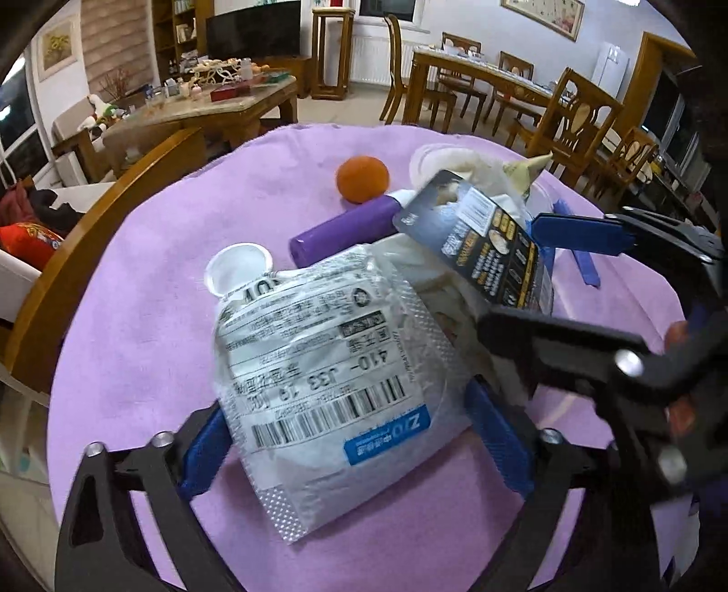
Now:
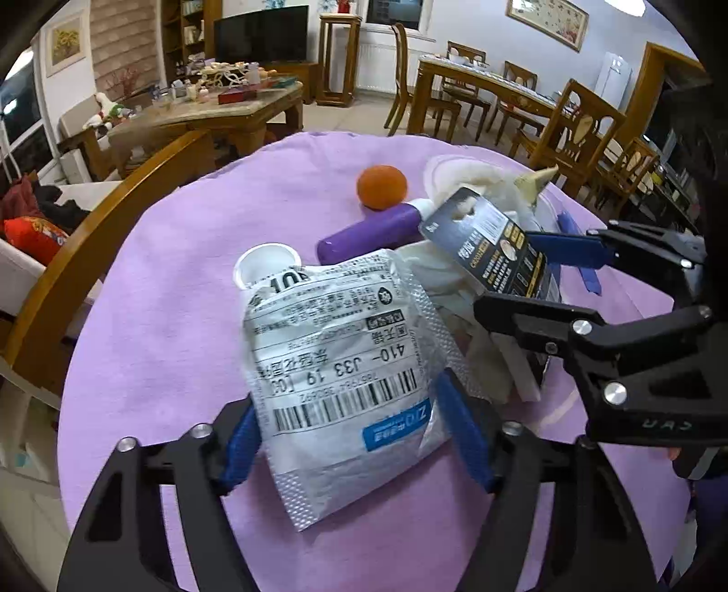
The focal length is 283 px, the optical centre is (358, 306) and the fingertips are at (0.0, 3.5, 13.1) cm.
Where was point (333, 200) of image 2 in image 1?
[312, 195]
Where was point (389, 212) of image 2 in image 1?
[368, 205]
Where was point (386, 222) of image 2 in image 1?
[364, 215]
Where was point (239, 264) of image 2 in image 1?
[210, 267]
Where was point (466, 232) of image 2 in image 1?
[449, 223]
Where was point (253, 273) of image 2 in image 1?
[226, 274]
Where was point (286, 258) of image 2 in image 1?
[259, 260]
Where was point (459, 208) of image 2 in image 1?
[440, 194]
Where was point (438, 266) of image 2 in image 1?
[420, 262]
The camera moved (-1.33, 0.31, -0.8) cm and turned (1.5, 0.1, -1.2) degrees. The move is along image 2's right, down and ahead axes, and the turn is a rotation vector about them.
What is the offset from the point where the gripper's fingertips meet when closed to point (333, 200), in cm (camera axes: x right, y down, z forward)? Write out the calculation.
In image 1: (312, 195)
Lens distortion: small
Corrected for the turn = (312, 195) rotated by (-1.5, -0.1, 1.2) degrees = (314, 203)
Disparity in x = 314 - 333 = -19 px
Pixels from centre = 314 - 358 = -44 px
Depth = (focal length * move right - pixels from centre * move ahead) / disparity = (283 * (-1.33) - (-44) * (-0.8)) / (-19) = (-376.39 - 35.2) / (-19) = -411.59 / (-19) = 21.7 cm
Right of the camera ≈ -2.1 cm
Down from the camera ≈ -8.5 cm
From the fingertips = (right, down, depth) - fingertips = (-2.1, -8.5, 21.7) - (0.0, 3.5, 13.1) = (-2.1, -12.0, 8.6) cm
Between the fingers? no
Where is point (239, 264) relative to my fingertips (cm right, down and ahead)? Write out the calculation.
In image 1: (210, 267)
Lens distortion: too large to triangulate
Estimated depth ≈ 14.6 cm
Right of the camera ≈ -6.6 cm
Down from the camera ≈ -2.3 cm
From the fingertips = (right, down, depth) - fingertips = (-6.6, -2.3, 14.6) - (0.0, 3.5, 13.1) = (-6.6, -5.8, 1.5) cm
Between the fingers? no
